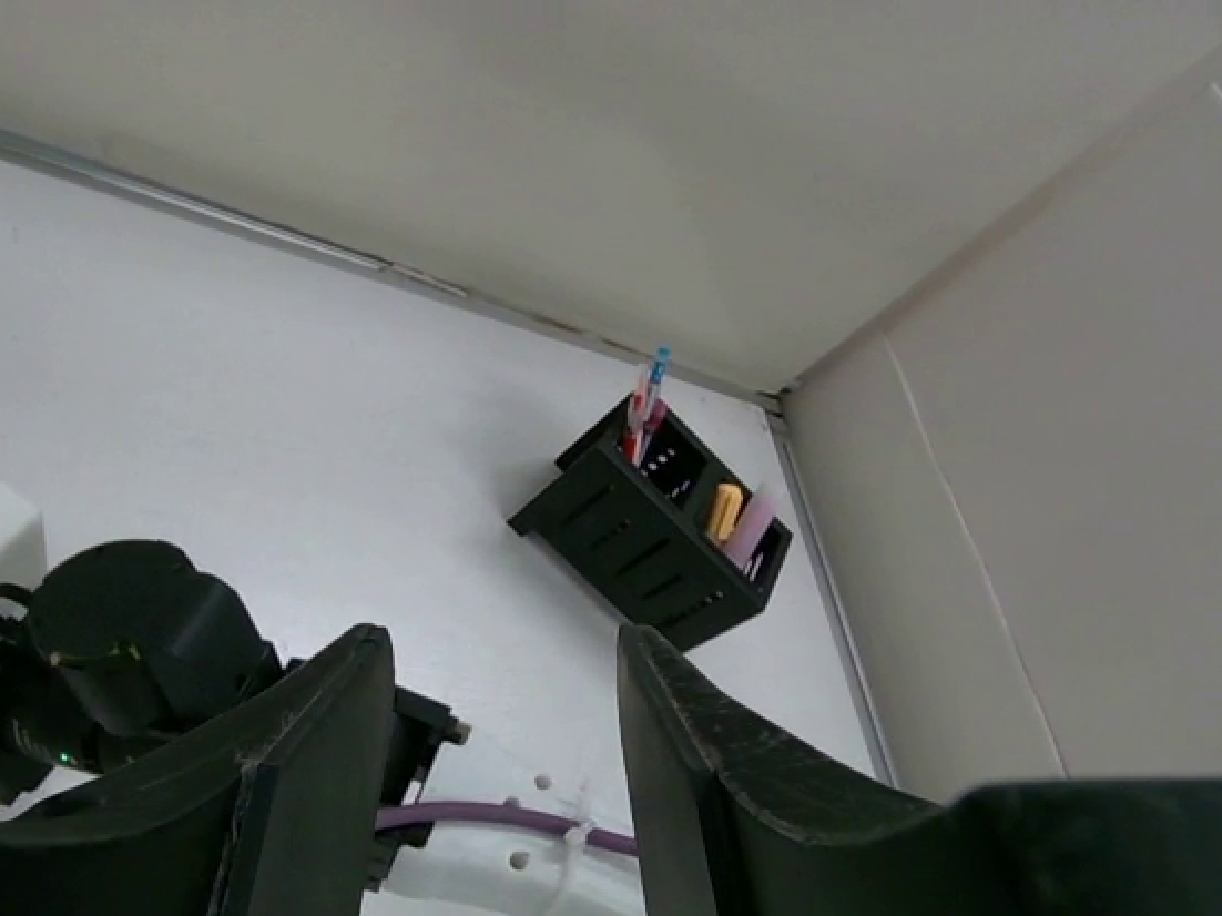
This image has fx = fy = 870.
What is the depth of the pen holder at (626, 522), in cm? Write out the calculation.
Actual size: about 14.9 cm
Opposite edges: (608, 599), (719, 461)
Size in pixels = sqrt((719 - 608)^2 + (599 - 461)^2) = 177 px
Distance from the camera = focal length * actual size / size in pixels = 870 * 14.9 / 177 = 73.2 cm
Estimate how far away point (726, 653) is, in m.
0.83
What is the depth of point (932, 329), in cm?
96.9
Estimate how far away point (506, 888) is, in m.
0.35
